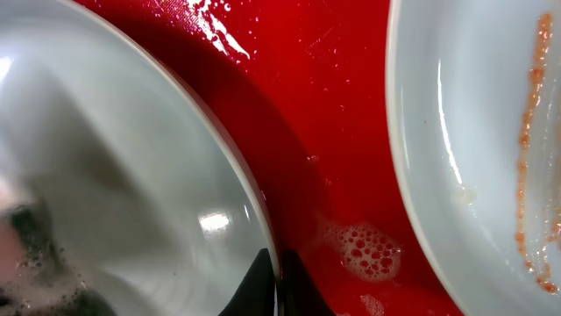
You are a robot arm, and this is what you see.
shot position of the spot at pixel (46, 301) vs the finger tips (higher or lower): lower
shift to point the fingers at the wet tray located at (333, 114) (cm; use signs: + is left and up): -2, 5
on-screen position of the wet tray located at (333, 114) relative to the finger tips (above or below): above
